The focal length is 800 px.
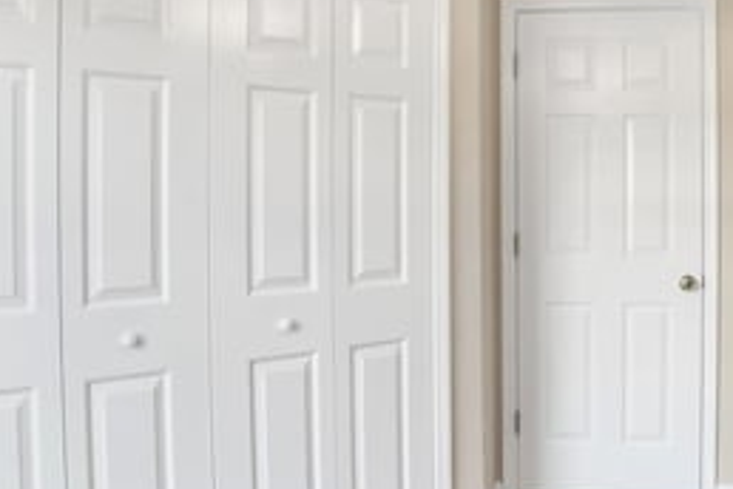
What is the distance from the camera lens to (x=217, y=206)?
2.38 m

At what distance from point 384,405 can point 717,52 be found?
1998 mm

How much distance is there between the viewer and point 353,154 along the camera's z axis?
8.41ft

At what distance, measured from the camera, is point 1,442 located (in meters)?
2.13

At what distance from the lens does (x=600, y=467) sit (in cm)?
331

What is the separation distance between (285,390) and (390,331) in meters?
0.39

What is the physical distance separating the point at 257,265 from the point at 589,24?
181 centimetres

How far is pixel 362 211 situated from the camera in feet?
8.50

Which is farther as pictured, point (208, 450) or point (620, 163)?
point (620, 163)

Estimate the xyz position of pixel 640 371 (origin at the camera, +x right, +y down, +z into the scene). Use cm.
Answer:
(118, 55, 327)

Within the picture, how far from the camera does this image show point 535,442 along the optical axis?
3.39 metres

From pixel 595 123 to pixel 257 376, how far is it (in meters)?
1.79

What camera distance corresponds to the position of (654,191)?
10.6 feet

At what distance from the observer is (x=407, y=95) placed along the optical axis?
266 centimetres

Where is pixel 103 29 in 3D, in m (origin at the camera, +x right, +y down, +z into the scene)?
(-0.64, -0.54, 2.23)

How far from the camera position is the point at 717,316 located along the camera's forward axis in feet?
10.4

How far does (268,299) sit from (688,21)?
2.09 m

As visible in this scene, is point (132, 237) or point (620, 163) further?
point (620, 163)

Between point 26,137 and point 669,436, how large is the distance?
102 inches

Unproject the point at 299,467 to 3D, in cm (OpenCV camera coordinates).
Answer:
(-18, 68, 250)
